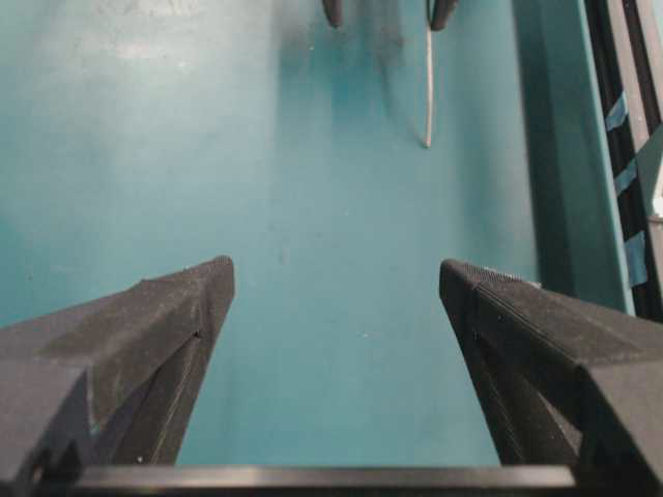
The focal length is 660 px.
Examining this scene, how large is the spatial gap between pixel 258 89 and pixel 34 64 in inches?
4.05

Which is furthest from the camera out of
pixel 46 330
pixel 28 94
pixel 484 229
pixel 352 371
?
pixel 28 94

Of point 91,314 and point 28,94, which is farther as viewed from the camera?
point 28,94

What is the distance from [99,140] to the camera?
281mm

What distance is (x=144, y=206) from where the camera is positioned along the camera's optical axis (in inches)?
10.55

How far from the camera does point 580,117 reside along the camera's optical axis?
29.3cm

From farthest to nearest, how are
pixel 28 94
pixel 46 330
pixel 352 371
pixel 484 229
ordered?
pixel 28 94, pixel 484 229, pixel 352 371, pixel 46 330

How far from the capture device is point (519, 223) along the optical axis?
0.883ft

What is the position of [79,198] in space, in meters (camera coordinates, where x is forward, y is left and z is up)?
(0.269, 0.099, 0.019)

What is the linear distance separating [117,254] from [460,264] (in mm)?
154

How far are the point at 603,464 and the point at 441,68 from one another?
243 mm

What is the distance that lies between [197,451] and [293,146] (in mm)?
130

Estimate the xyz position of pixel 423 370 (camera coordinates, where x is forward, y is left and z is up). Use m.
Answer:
(0.242, -0.038, -0.046)

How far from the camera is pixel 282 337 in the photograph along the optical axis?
24.6 centimetres

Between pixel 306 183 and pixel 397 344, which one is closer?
pixel 397 344

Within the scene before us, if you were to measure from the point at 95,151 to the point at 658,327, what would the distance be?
9.27 inches

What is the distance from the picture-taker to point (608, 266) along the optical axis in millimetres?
262

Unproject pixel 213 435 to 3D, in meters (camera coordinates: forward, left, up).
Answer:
(0.230, 0.037, -0.067)

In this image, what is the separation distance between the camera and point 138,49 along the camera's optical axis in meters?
0.30

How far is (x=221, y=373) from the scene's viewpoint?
24.0 centimetres

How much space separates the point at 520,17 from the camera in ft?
1.04

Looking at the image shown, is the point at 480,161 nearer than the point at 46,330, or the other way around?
the point at 46,330

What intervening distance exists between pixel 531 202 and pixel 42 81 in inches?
8.68
